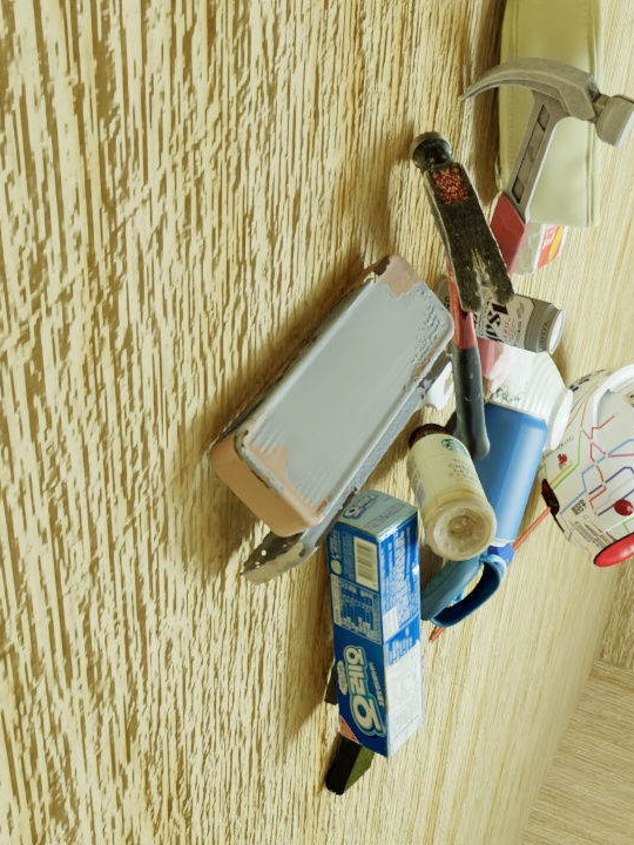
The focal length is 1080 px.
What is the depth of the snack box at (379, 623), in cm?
87.3
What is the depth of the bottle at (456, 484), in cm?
89.1
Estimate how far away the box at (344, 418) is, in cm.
69.9
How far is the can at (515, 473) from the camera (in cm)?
115.4
